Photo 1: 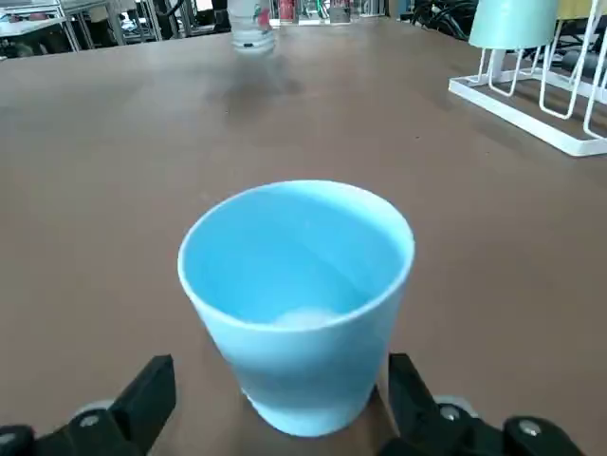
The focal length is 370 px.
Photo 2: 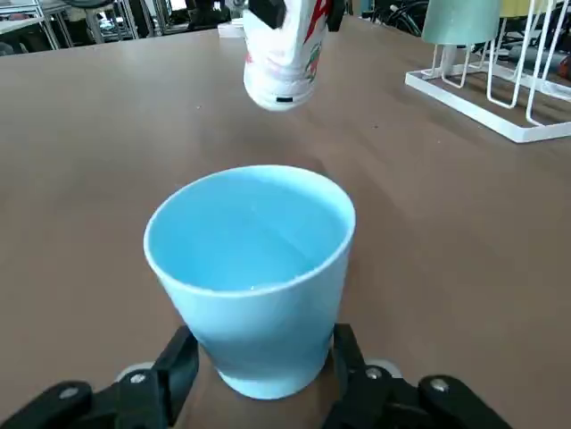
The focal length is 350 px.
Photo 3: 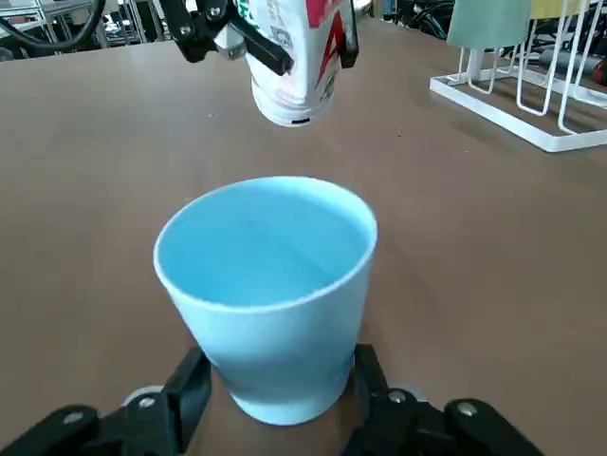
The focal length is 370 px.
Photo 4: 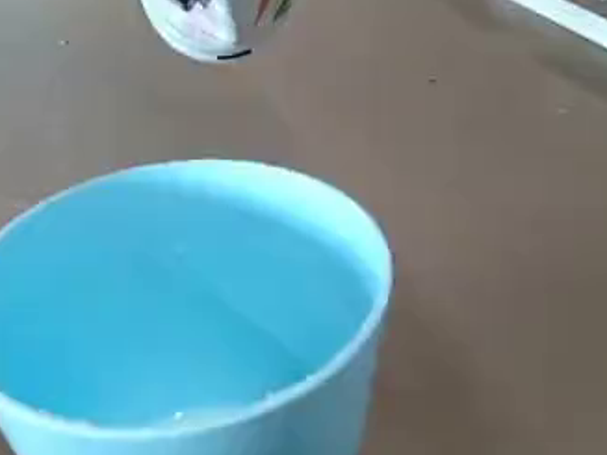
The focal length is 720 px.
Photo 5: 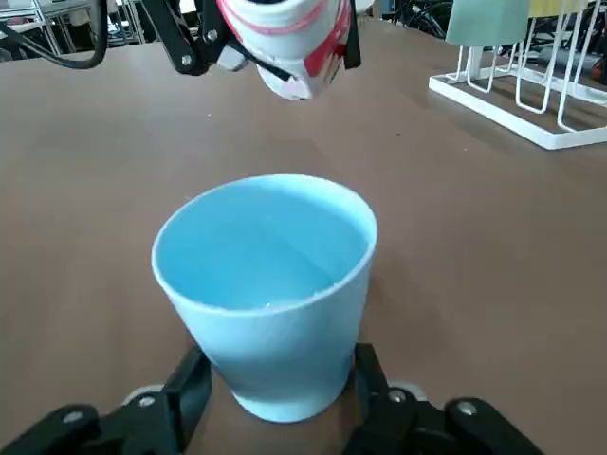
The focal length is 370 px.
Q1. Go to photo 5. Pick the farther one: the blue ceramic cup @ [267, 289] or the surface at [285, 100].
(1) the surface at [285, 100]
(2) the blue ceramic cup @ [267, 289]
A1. 1

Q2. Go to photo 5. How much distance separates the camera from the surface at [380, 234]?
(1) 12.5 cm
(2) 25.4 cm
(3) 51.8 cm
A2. 2

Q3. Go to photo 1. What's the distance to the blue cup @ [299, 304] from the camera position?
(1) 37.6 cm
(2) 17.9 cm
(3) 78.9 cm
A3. 2

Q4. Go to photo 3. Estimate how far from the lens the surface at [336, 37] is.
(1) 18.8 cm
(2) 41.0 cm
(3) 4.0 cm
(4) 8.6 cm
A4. 1

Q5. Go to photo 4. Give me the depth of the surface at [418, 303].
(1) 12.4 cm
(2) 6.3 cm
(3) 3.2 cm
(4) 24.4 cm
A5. 4

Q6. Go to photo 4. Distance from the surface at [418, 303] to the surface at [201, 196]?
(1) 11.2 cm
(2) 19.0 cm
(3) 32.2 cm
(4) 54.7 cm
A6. 1

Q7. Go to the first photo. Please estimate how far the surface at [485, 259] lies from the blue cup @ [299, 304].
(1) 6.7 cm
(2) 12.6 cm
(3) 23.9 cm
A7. 2

